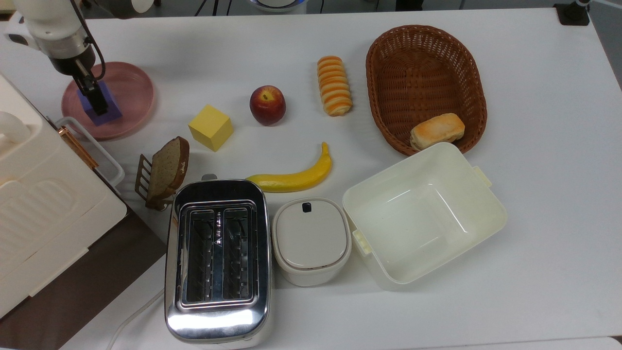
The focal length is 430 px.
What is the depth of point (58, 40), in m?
0.698
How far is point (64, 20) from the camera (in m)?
0.680
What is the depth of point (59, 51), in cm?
71.9
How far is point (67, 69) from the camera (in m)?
0.769
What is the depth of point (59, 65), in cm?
76.2
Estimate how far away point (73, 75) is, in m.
0.784
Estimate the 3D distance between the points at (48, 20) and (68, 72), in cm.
13.1
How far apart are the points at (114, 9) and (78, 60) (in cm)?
14.3
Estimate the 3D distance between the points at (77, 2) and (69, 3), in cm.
5.6
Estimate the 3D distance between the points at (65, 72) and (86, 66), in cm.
3.7
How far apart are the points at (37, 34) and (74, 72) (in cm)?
9.9
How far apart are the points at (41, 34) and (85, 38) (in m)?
0.067
